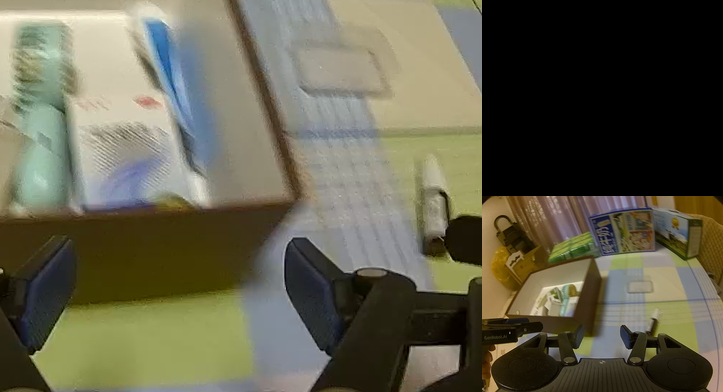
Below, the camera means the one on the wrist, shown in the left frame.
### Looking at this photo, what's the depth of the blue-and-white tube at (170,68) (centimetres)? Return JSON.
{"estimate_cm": 37.8}

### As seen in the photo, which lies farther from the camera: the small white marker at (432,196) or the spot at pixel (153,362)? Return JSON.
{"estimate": "small white marker at (432,196)"}

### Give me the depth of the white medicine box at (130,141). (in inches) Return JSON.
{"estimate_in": 12.3}

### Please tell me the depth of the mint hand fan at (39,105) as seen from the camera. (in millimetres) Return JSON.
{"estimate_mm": 313}

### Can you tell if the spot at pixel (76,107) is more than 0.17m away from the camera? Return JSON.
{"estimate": true}

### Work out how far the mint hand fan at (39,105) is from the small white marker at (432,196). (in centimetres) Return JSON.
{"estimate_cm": 28.4}

